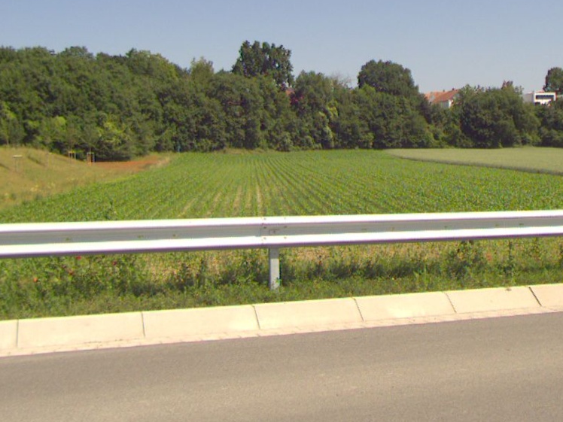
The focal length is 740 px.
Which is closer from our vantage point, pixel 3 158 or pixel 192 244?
pixel 192 244

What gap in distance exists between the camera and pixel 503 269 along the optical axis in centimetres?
847

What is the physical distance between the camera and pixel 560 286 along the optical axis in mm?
7880

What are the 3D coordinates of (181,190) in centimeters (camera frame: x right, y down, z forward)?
(-732, -151, 5503)

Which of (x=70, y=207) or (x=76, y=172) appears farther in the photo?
(x=76, y=172)

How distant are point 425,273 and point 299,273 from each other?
139 centimetres

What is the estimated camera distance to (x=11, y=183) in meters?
57.0

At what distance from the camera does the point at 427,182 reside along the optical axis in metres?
55.7

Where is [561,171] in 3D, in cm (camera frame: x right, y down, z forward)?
(2654, -356, 6902)

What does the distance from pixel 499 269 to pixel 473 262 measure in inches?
13.3

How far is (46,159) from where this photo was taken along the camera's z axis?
74083mm

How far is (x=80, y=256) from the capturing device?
7.59m

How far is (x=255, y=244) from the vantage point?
7.88 meters

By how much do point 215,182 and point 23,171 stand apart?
16.7 meters

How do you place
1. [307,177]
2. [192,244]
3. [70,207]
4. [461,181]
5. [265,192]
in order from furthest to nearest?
1. [307,177]
2. [461,181]
3. [265,192]
4. [70,207]
5. [192,244]

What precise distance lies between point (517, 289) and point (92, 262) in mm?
4397

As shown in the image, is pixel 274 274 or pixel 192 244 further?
pixel 274 274

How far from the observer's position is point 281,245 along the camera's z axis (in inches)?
316

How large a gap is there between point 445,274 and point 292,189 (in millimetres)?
44002

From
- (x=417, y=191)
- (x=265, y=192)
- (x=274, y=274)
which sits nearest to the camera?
(x=274, y=274)

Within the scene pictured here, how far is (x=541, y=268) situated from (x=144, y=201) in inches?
1398

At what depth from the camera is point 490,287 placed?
7657 mm

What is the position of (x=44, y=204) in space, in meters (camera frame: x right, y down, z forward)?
(-13.52, -0.39, 43.33)
